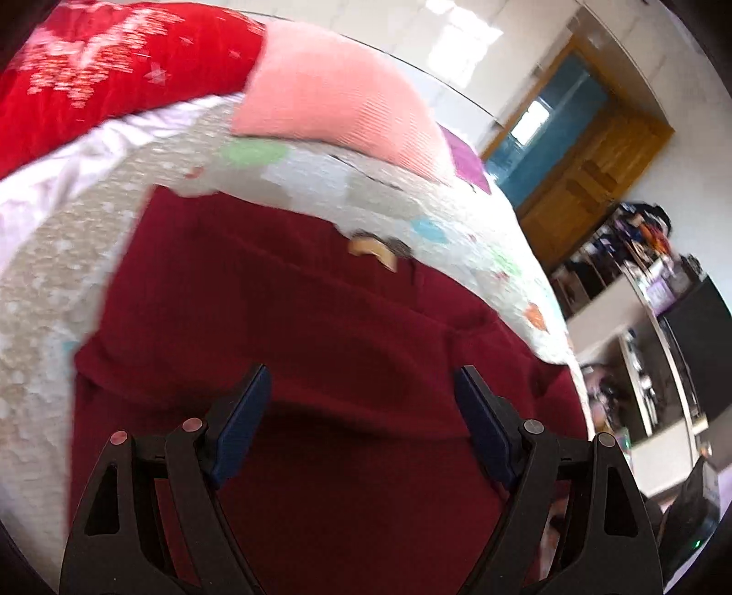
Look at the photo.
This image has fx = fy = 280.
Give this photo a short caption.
Dark red garment on a bed
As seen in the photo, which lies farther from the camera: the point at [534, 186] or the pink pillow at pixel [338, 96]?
the point at [534, 186]
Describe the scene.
A dark red garment is spread out on a bed with a pale, patterned cover, with pillows behind it. Two dark gripper fingers with blue pads reach in from the bottom edge. On the right are a cluttered white shelf unit and a wooden door frame.
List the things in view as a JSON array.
["dark red garment", "bed", "patterned bed cover", "pink pillow", "red pillow with pale pattern", "gripper fingers with blue pads", "white shelf unit", "dark screen", "wooden door frame", "white wall"]
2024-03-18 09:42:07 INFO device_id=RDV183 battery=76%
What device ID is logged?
The logged device ID is RDV183.
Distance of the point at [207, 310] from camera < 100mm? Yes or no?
no
